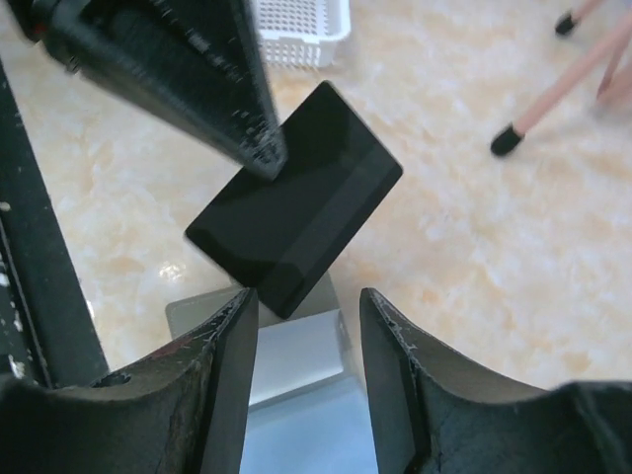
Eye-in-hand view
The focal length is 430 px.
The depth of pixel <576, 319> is 12.3 inches.
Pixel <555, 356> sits 11.7 inches from the camera.
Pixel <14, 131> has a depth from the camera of 13.2 inches.
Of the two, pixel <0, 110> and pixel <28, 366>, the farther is pixel <0, 110>.
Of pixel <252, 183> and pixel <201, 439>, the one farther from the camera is pixel <252, 183>.
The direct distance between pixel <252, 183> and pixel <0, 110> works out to 12.1 inches.
